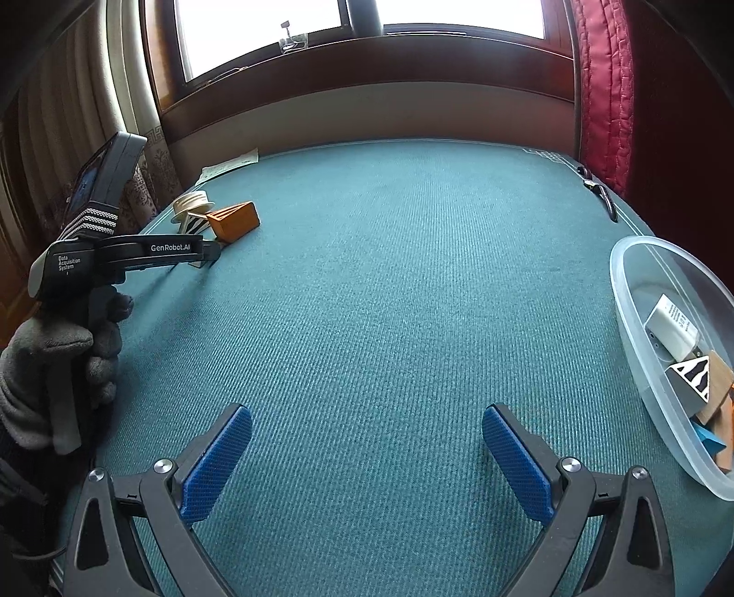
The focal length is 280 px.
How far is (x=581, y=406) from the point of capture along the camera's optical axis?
0.112m

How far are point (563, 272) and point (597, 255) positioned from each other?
6.1 cm

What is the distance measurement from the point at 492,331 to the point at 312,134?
1.947 ft

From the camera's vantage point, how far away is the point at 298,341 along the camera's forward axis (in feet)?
0.538

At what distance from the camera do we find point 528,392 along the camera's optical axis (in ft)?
0.406

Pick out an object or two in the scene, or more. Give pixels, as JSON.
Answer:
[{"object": "clear bowl", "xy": [642, 294]}]

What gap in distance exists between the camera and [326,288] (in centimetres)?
19.1

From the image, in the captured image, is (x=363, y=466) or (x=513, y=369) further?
(x=513, y=369)

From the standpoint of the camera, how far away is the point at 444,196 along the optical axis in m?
0.266

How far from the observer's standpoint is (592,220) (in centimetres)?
22.4

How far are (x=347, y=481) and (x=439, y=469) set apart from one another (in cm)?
4.0

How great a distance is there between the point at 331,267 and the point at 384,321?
6.9 cm

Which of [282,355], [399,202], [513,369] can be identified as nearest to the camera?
[513,369]

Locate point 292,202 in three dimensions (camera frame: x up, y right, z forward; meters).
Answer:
(0.141, -0.089, 0.301)

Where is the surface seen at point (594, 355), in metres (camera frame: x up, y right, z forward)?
(-0.019, 0.136, 0.129)

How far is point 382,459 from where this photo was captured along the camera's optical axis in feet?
0.375

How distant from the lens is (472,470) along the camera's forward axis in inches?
4.12

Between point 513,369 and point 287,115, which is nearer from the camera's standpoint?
point 513,369
